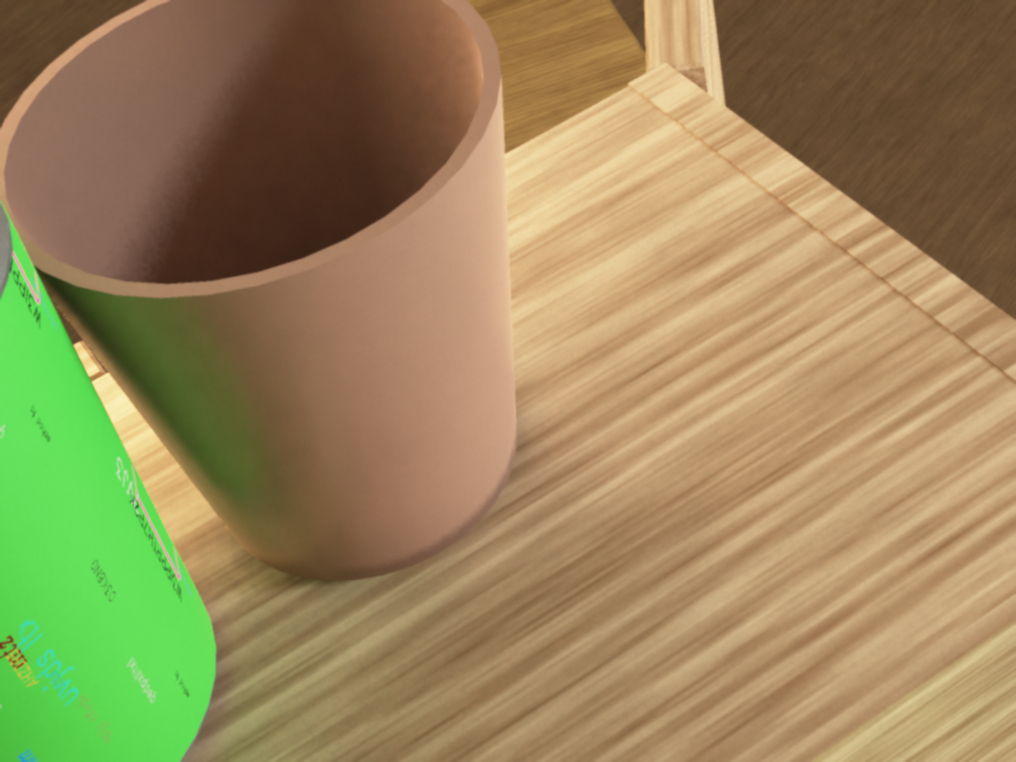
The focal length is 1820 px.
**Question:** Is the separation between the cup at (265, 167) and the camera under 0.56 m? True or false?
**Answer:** True

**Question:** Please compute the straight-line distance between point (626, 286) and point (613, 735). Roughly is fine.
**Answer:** Approximately 0.11 m.

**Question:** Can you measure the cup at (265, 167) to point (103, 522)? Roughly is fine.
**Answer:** My estimate is 0.10 m.

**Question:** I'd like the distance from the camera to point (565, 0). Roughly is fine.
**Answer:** 1.83 m, roughly.

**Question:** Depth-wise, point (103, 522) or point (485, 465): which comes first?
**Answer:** Should be point (103, 522).

